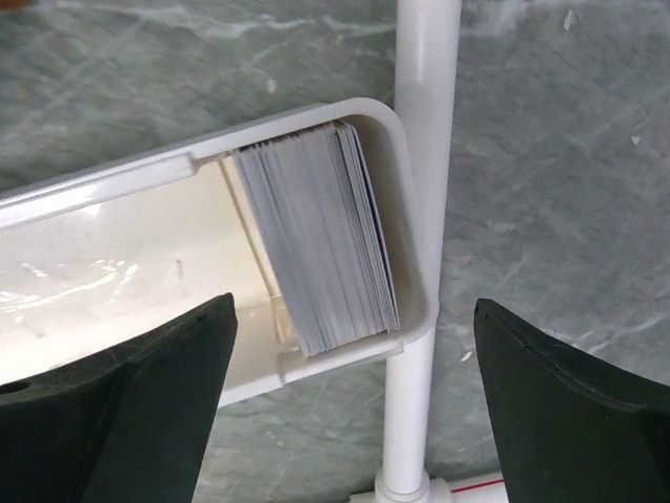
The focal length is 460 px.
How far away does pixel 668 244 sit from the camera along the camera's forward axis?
264mm

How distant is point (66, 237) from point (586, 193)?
0.259 meters

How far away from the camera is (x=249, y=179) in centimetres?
15.2

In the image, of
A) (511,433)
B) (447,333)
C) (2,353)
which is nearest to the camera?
(511,433)

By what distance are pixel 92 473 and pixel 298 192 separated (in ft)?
0.332

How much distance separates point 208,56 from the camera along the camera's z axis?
188mm

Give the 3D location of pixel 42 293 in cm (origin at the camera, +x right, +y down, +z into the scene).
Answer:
(-13.2, 1.9, 21.4)

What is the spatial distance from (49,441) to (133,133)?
6.13 inches

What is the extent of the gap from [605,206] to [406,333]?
15.0cm

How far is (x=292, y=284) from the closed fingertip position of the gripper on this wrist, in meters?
0.030

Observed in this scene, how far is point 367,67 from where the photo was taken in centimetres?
19.8

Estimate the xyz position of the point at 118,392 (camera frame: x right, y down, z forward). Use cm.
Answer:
(-3.9, 2.5, 8.5)

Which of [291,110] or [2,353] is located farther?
[2,353]

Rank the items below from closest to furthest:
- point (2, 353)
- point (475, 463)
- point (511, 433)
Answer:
1. point (511, 433)
2. point (2, 353)
3. point (475, 463)

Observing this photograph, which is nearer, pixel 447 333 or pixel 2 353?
pixel 2 353

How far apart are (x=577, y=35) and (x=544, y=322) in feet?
0.531

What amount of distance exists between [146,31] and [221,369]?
0.440ft

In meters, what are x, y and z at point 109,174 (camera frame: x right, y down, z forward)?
(-0.070, -0.024, 0.147)

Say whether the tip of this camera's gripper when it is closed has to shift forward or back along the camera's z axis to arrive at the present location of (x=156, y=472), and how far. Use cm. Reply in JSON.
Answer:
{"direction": "back", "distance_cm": 5.0}

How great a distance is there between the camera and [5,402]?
64mm

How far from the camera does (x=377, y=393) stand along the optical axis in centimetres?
27.4

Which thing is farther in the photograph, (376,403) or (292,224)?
(376,403)

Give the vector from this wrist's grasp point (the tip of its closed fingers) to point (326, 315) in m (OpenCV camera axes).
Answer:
(-0.009, 0.007, 0.028)

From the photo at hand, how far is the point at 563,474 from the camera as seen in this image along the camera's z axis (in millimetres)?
77

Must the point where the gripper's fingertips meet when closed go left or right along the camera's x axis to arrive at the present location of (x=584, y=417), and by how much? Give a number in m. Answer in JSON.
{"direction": "right", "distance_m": 0.034}

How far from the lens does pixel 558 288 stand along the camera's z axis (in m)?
0.264

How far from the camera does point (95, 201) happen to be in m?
0.145
